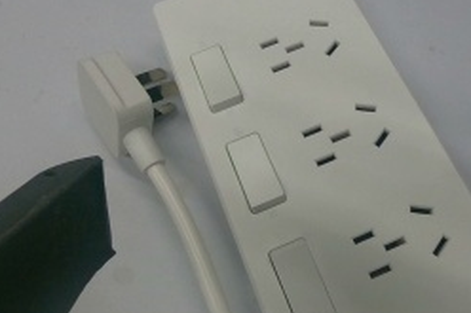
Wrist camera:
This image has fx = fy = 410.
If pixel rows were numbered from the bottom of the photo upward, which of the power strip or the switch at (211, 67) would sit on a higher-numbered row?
The switch
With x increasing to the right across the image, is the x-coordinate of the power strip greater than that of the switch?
Yes
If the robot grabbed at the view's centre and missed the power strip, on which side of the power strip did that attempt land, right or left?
Left
